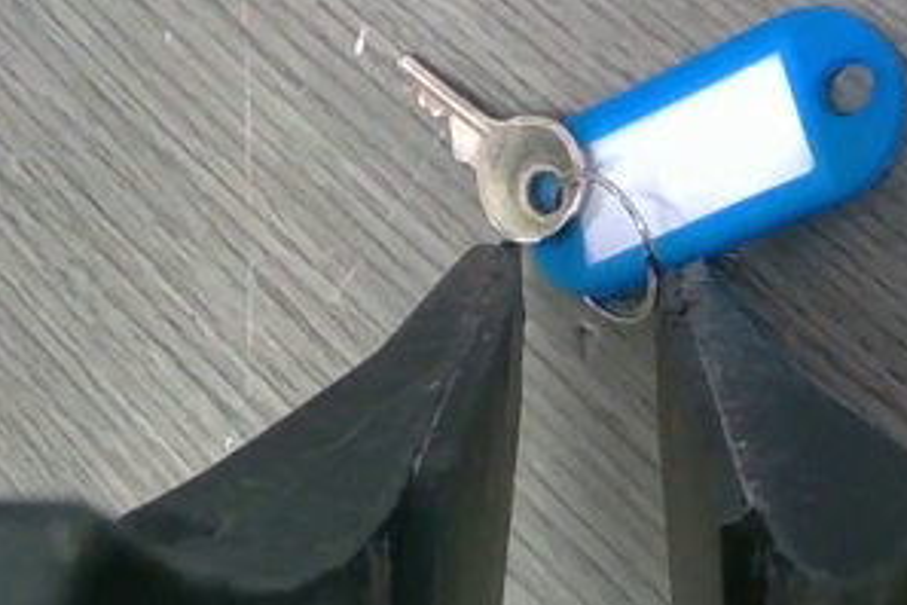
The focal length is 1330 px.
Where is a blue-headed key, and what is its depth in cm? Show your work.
Pixel: (755, 132)
Endpoints: (576, 217), (903, 66)
Apparent size = √((903 − 576)² + (217 − 66)²) = 360 px
True size ≈ 4.0 cm
Depth = focal length × true size ÷ apparent size = 1330 × 4.0 ÷ 360 = 14.8 cm
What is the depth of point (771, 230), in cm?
14.4
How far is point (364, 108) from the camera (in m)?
0.17
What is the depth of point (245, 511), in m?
0.08
